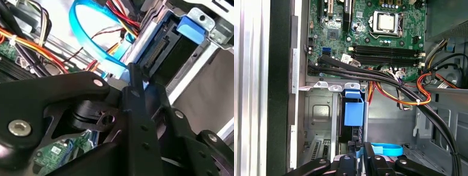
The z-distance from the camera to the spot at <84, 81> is 0.109 m.
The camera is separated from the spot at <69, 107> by 0.106 m.
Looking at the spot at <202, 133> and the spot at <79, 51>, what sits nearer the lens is the spot at <202, 133>.
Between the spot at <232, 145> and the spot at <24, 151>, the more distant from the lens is the spot at <232, 145>.
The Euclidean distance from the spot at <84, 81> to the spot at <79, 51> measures 0.217 m.
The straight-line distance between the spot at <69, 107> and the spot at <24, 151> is 0.040 m.
